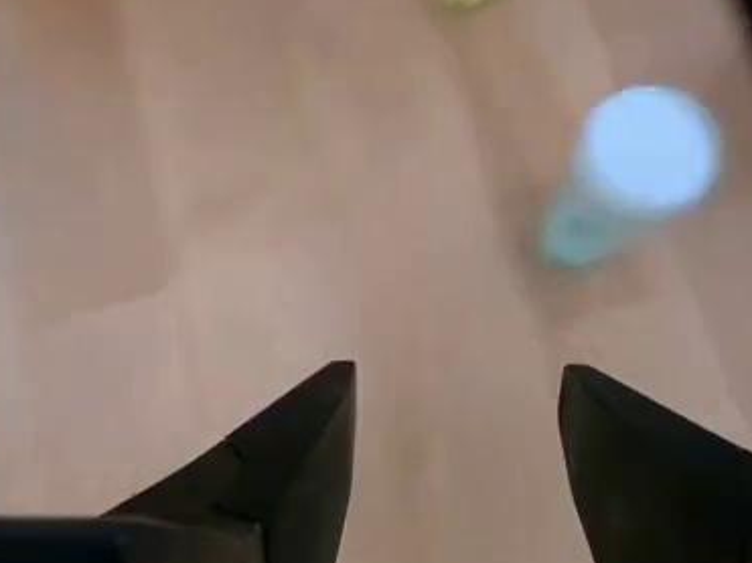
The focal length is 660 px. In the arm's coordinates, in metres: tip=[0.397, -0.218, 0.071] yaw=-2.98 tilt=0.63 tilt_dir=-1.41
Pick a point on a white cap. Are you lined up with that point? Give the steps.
White cap: at (649, 142)
Going straight down, the gripper lands at: (438, 429)
Error right in the picture ≈ 0.040 m
Error up in the picture ≈ 0.052 m
Picture right, in the arm's axes = (cos(yaw), sin(yaw)) = (cos(-2.98), sin(-2.98)) = (-0.987, -0.161)
Picture up, in the arm's axes = (-sin(yaw), cos(yaw)) = (0.161, -0.987)
Move = error right × picture right + error up × picture up = 0.040 × (-0.987, -0.161) + 0.052 × (0.161, -0.987) = (-0.031, -0.058) m
Target = tip + move = (0.397, -0.218) + (-0.031, -0.058) = (0.366, -0.276) m
Length of the move = √((-0.031)² + (-0.058)²) = 0.066 m
Lined up (within 0.02 m)? 0.066 ≥ 0.02, so no
